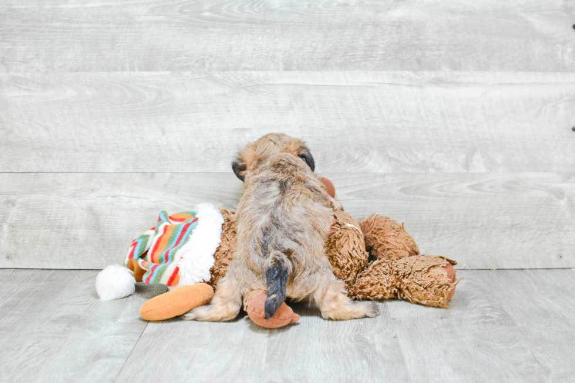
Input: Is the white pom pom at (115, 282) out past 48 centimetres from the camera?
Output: Yes.
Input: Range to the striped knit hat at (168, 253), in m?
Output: Approximately 0.658 metres.
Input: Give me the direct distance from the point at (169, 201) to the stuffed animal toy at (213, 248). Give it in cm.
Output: Approximately 14.5 centimetres.
